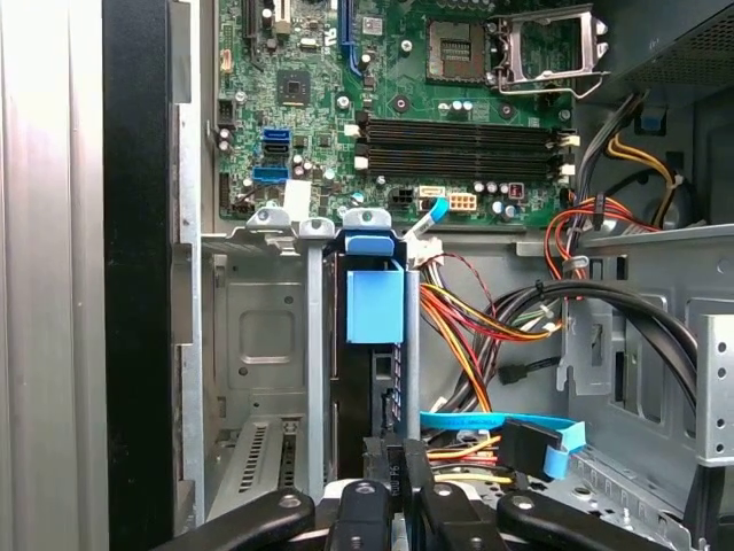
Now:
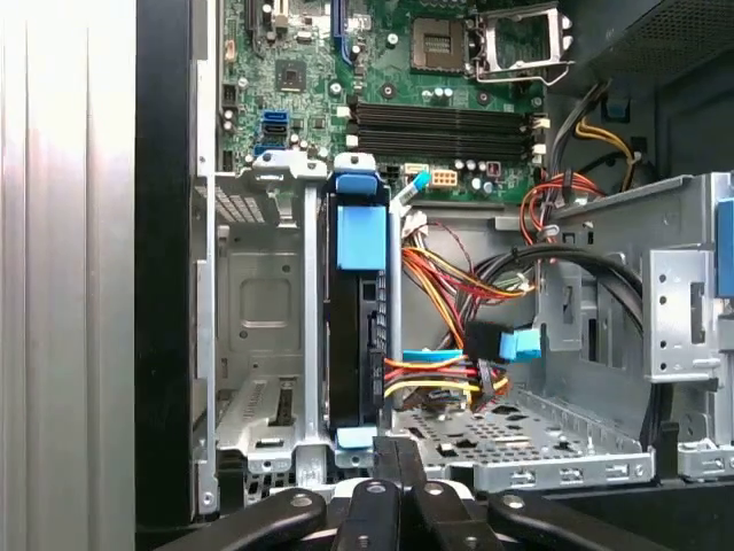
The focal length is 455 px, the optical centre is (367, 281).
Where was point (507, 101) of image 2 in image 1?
[532, 114]
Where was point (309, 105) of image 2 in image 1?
[313, 120]
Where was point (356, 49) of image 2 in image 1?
[365, 58]
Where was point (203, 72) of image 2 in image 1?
[186, 117]
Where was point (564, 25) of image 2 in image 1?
[599, 31]
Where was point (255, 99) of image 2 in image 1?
[254, 114]
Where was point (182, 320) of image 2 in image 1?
[164, 418]
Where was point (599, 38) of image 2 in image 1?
[640, 47]
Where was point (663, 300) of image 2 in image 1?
[722, 372]
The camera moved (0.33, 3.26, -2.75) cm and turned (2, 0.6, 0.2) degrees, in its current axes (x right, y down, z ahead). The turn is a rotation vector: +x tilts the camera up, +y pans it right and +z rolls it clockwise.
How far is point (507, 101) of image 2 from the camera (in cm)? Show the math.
In image 1: (532, 114)
Lens distortion: small
Without the rotation = (532, 114) rotated by (-2, -0.6, -0.2) degrees = (524, 132)
Disparity in y = 132 - 101 = 31 px
Pixels from centre = 132 - 281 = -149 px
Depth = (focal length * move down - pixels from centre * move ahead) / disparity = (455 * 3.26 - (-149) * (-2.75)) / 31 = (1483.3 - 409.75) / 31 = 1073.55 / 31 = 34.6 cm
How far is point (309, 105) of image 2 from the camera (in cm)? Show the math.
In image 1: (313, 120)
Lens distortion: small
Without the rotation = (313, 120) rotated by (-2, -0.6, -0.2) degrees = (308, 138)
Disparity in y = 138 - 105 = 33 px
Pixels from centre = 138 - 281 = -143 px
Depth = (focal length * move down - pixels from centre * move ahead) / disparity = (455 * 3.26 - (-143) * (-2.75)) / 33 = (1483.3 - 393.25) / 33 = 1090.05 / 33 = 33.0 cm
